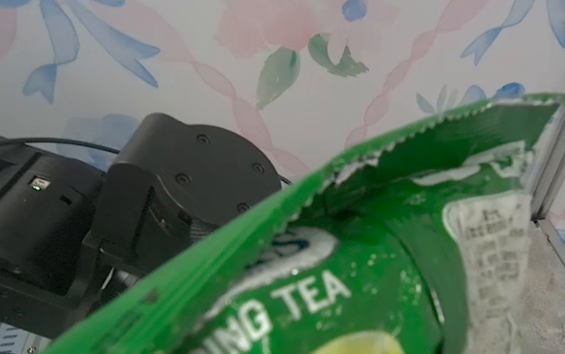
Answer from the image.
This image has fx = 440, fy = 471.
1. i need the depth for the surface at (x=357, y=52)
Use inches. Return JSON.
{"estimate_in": 22.7}
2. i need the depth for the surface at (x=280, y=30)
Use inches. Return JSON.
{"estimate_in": 21.8}
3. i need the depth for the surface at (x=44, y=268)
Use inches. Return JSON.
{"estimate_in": 8.7}
